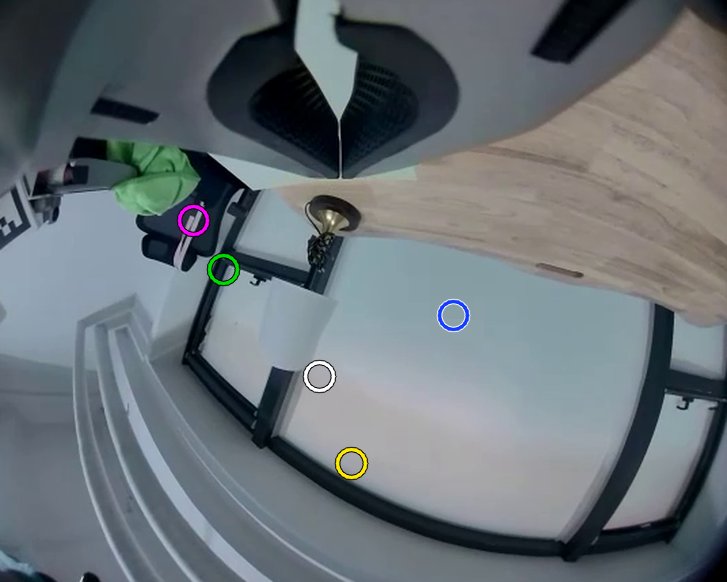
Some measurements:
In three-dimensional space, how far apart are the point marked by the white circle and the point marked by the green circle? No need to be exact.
The point marked by the white circle and the point marked by the green circle are 104 cm apart.
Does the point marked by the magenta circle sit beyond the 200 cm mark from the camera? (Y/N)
N.
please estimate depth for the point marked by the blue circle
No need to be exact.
Measured from the camera, the point marked by the blue circle is 80 cm away.
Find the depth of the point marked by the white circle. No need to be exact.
The image puts the point marked by the white circle at a depth of 91 cm.
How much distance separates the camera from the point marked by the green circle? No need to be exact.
The z-distance from the camera to the point marked by the green circle is 127 cm.
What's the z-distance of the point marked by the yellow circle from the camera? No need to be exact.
The point marked by the yellow circle is at a depth of 76 cm.
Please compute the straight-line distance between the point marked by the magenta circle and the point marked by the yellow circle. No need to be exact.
Between the point marked by the magenta circle and the point marked by the yellow circle, the distance is 150 cm.
